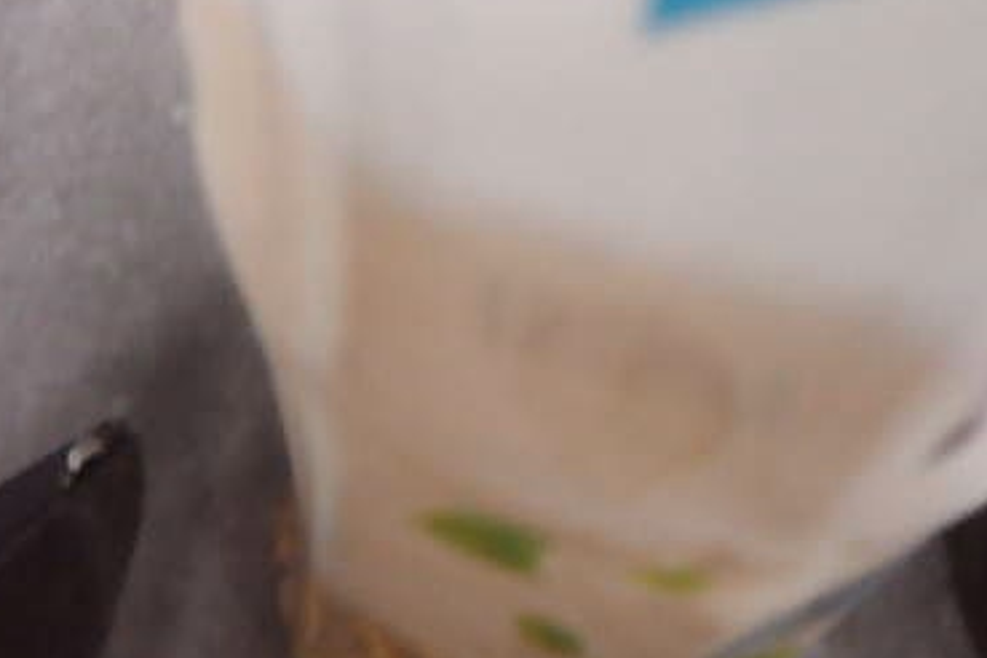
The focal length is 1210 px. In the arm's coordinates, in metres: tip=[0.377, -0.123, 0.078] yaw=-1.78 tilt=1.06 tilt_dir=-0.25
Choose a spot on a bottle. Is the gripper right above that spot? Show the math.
Bottle: at (546, 49)
Going straight down, the gripper lands at: (517, 632)
Offset right in the image ≈ -0.006 m (measured in the arm's xy plane; from this camera angle, the point appears right of the landing spot)
Offset up in the image ≈ -0.020 m (measured in the arm's xy plane; from this camera angle, the point appears above the landing spot)
Image right, in the arm's axes = (cos(yaw), sin(yaw)) = (cos(-1.78), sin(-1.78)) = (-0.208, -0.978)
Image up, in the arm's axes = (-sin(yaw), cos(yaw)) = (0.978, -0.208)
Move = offset right × image right + offset up × image up = -0.006 × (-0.208, -0.978) + (-0.020) × (0.978, -0.208) = (-0.018, 0.010) m
Target = tip + move = (0.377, -0.123) + (-0.018, 0.010) = (0.359, -0.113) m
Length of the move = √((-0.018)² + 0.010²) = 0.021 m
Lined up (within 0.02 m)? 0.021 ≥ 0.02, so no
